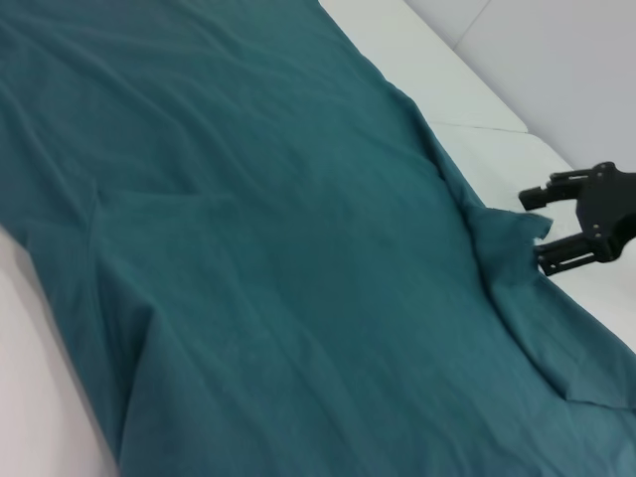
i need the depth for the spot at (x=572, y=454)
I need it in centimetres.
38.6 centimeters
Distance of the spot at (x=310, y=140) from the lens? I need it in centimetres.
50.0 centimeters
So how far away from us is the spot at (x=190, y=457) in this picture? I need it in centimetres.
24.3 centimeters
Need the farther of the spot at (x=499, y=230) and the spot at (x=253, y=440) from the camera.
The spot at (x=499, y=230)
Compared with the spot at (x=144, y=37), is the spot at (x=131, y=312) closer to the camera? Write 1 for yes and 0 for no.
1
